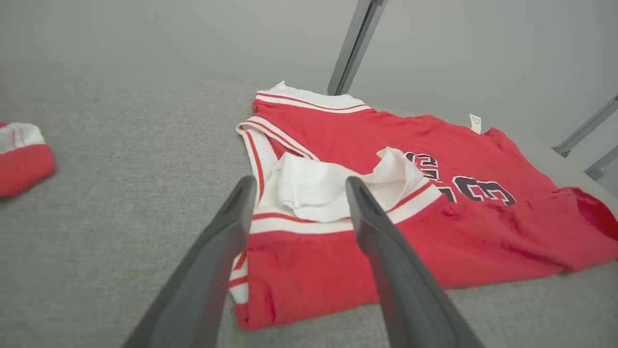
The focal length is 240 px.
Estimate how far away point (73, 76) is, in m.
0.239
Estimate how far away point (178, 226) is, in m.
0.145
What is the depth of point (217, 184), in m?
0.175
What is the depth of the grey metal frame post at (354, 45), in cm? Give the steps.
Actual size ≈ 6.1 cm
Edges: (343, 41), (365, 50)
Apparent size = √((365 − 343)² + (50 − 41)²) = 24 px
Distance from the camera = focal length × actual size / apparent size = 240 × 6.1 / 24 = 61.0 cm
